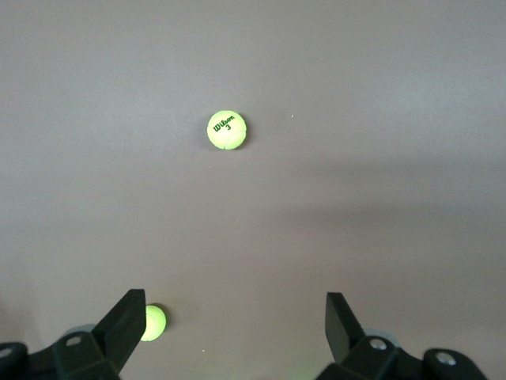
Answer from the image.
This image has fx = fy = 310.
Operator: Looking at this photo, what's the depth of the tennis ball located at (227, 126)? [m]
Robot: 0.519 metres.
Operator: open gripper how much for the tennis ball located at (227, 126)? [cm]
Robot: 6.7 centimetres.
